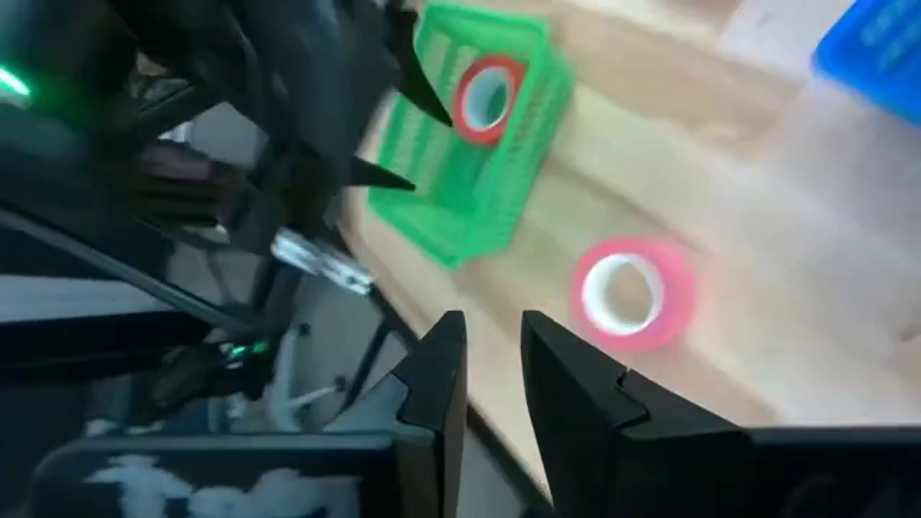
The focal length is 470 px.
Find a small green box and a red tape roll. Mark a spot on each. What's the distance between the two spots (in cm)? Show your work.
Small green box: at (468, 235), depth ≈ 29.5 cm
Red tape roll: at (497, 72), depth ≈ 30.9 cm
Gap in the image plane ≈ 11.0 cm
Depth gap = 30.9 − 29.5 = 1.4 cm
Straight-line distance = √(gap in the image plane² + depth gap²) = √(11.0² + 1.4²) = 11.1 cm
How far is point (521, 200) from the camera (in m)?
0.32
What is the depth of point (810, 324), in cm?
21.2
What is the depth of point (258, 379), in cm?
62.1
